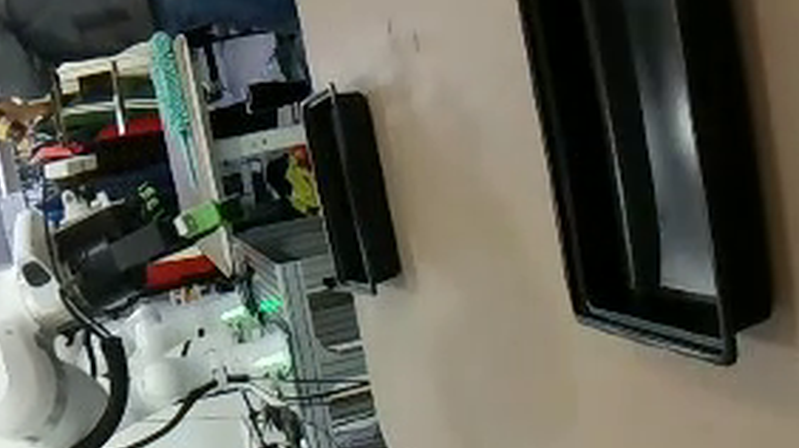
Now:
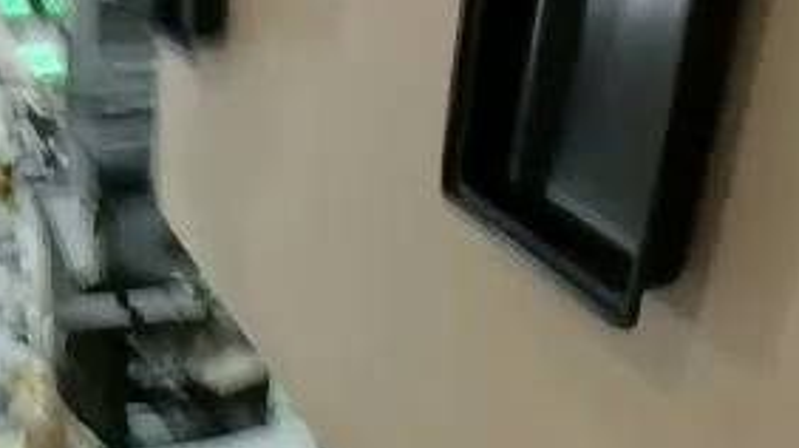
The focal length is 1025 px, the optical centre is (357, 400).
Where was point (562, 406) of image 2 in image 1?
out of view
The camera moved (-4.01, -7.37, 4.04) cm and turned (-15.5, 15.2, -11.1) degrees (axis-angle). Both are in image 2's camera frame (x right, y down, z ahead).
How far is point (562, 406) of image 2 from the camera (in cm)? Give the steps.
Match in image 1: out of view, so can't triangulate
Estimated depth ≈ 42.4 cm
